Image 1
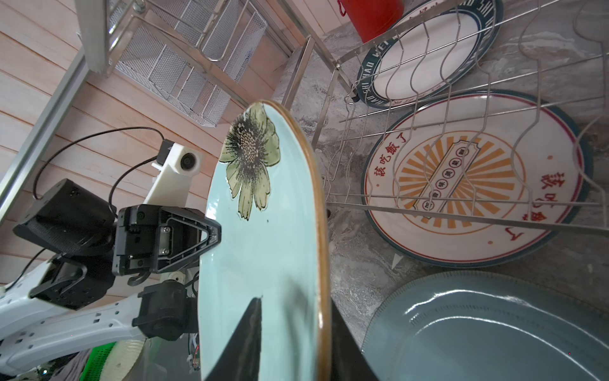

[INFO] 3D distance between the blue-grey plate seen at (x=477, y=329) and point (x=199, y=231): 28.3 cm
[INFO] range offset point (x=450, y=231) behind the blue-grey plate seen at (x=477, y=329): 4.4 cm
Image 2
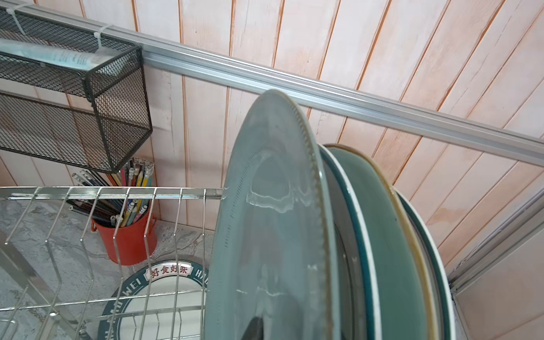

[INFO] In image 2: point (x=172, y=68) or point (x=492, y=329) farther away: Point (x=492, y=329)
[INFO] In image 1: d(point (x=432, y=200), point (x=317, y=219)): 24.8 cm
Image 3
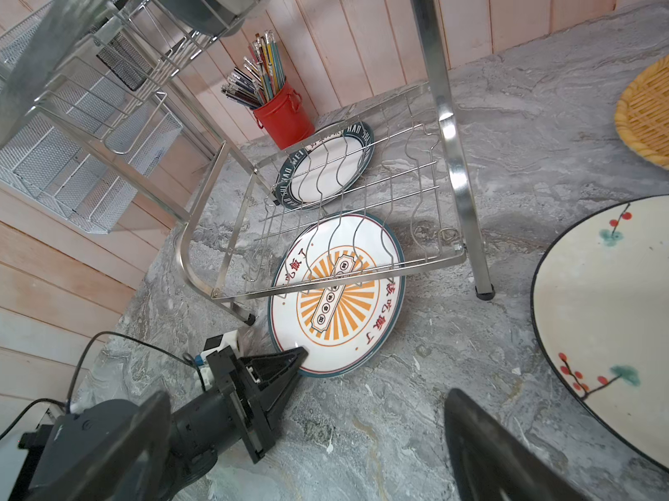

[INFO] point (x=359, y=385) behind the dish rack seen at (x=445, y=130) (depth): 8.7 cm
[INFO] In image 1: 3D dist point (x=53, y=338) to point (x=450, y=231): 59.9 cm
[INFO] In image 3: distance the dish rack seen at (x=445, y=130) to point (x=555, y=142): 21.3 cm
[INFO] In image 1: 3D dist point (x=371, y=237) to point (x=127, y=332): 43.0 cm
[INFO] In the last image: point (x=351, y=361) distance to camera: 29.9 cm
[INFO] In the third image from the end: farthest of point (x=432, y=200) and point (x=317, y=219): Point (x=432, y=200)
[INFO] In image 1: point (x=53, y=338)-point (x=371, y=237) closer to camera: Point (x=371, y=237)
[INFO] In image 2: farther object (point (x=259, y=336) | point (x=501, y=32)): Point (x=501, y=32)
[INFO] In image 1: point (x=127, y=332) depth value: 36.4 cm
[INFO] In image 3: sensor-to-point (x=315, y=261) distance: 40.1 cm
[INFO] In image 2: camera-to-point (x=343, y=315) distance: 9.1 cm
